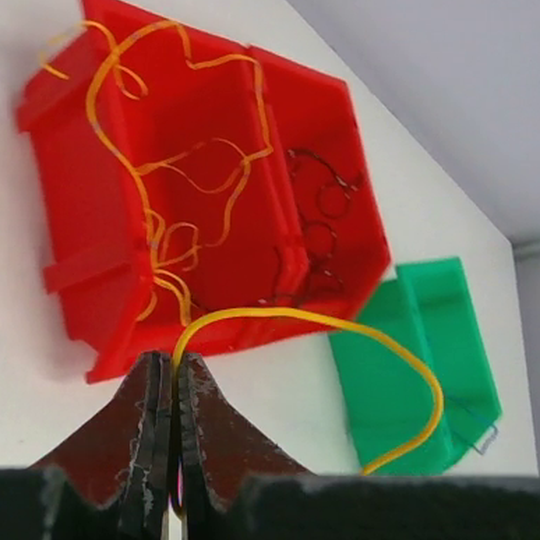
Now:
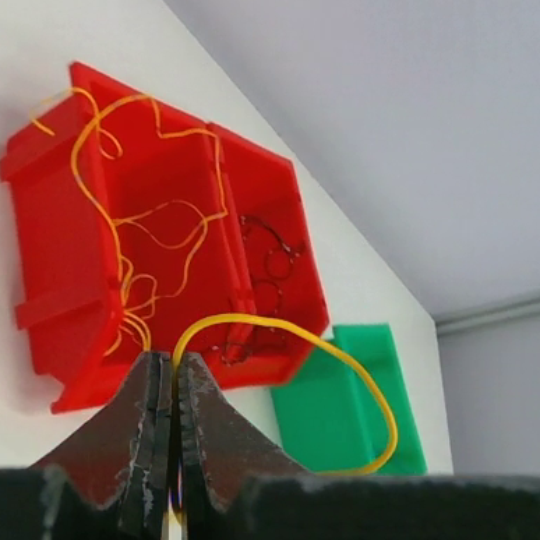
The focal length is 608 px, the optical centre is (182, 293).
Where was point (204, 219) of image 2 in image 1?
[245, 159]
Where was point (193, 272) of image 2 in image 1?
[235, 218]
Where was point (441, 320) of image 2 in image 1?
[519, 241]
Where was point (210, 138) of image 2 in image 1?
[249, 65]
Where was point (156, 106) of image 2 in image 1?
[184, 32]
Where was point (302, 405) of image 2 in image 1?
[362, 350]
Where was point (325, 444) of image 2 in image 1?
[389, 392]
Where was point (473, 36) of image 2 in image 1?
out of view
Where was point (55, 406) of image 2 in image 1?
[89, 376]
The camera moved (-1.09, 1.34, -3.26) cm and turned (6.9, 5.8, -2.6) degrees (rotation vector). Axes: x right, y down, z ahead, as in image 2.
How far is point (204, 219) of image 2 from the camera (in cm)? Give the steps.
Match in image 1: (245, 159)
Lens distortion: small
Without the rotation = (245, 159) rotated by (-6.9, -5.8, 2.6) degrees = (187, 236)
Parallax in x = 187 - 204 = -17 px
Pixels from centre = 187 - 182 = 5 px
Depth = (focal length * move right - pixels from centre * move ahead) / parallax = (608 * (-1.09) - 5 * (-3.26)) / (-17) = (-662.72 - (-16.3)) / (-17) = -646.42 / (-17) = 38.0 cm
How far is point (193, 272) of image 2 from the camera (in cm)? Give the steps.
Match in image 1: (235, 218)
Lens distortion: small
Without the rotation = (235, 218) rotated by (-6.9, -5.8, 2.6) degrees = (175, 293)
Parallax in y = 293 - 272 = 21 px
Pixels from centre = 293 - 293 = 0 px
Depth = (focal length * move down - pixels from centre * move ahead) / parallax = (608 * 1.34 - 0 * (-3.26)) / 21 = (814.72 - 0) / 21 = 814.72 / 21 = 38.8 cm
